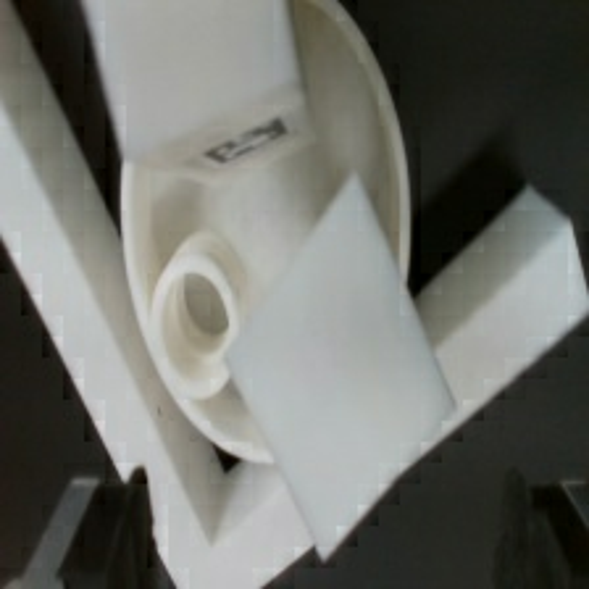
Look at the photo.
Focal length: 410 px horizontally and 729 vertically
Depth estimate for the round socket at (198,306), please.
7.1 inches
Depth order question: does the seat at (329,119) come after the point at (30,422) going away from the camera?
nope
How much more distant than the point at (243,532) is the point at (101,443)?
1.0 inches
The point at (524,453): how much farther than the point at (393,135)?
2.2 inches
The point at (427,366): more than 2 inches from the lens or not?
yep
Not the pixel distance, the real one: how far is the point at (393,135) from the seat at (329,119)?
1.1 inches
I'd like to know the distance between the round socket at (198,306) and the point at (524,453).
6.1 inches
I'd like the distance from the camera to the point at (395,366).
3.4 inches
